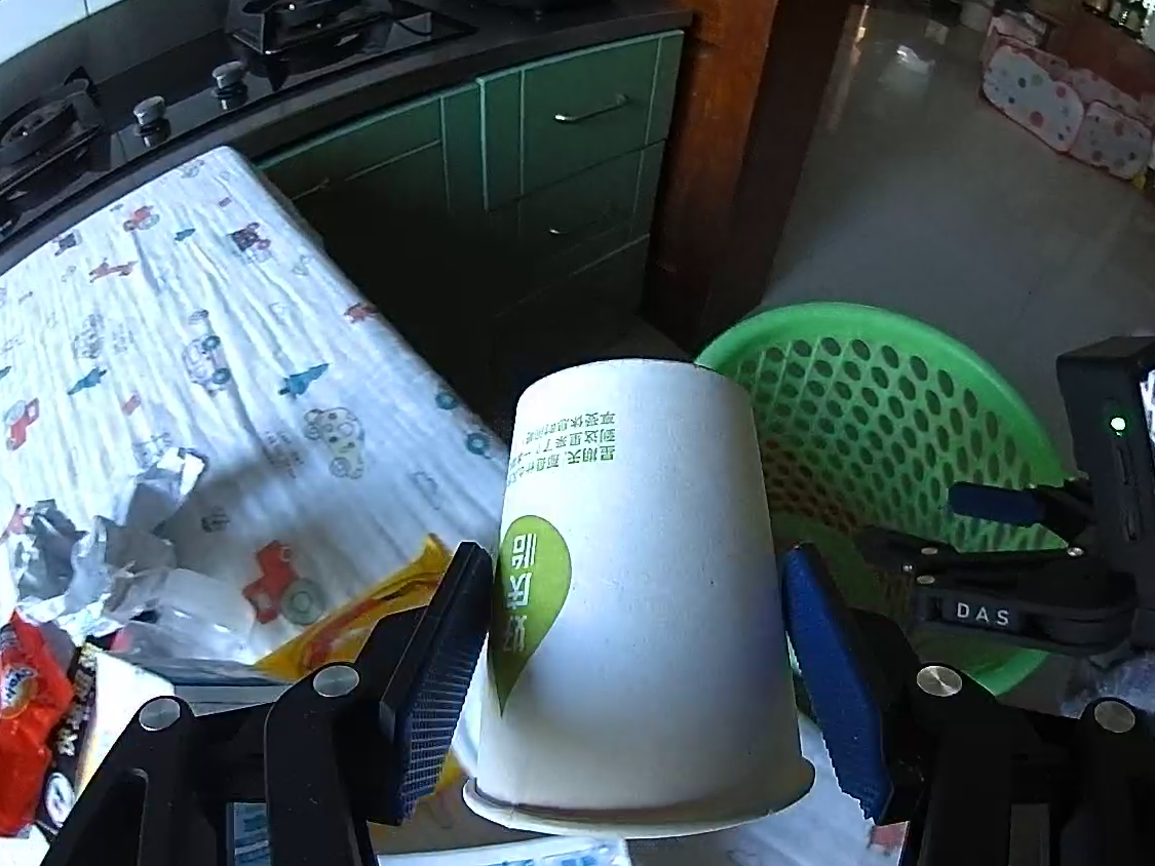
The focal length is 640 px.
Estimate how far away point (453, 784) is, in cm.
19.8
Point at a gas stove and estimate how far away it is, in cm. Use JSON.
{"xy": [172, 104], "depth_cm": 56.5}
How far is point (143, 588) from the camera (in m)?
0.17
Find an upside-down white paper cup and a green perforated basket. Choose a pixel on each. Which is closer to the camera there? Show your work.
Upside-down white paper cup: at (634, 606), depth ~ 9.6 cm
Green perforated basket: at (881, 432), depth ~ 47.5 cm
Compare the depths: 9.6 < 47.5
Closer: upside-down white paper cup
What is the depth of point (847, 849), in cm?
19.2
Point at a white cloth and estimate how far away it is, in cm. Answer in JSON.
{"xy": [172, 350], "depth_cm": 31.1}
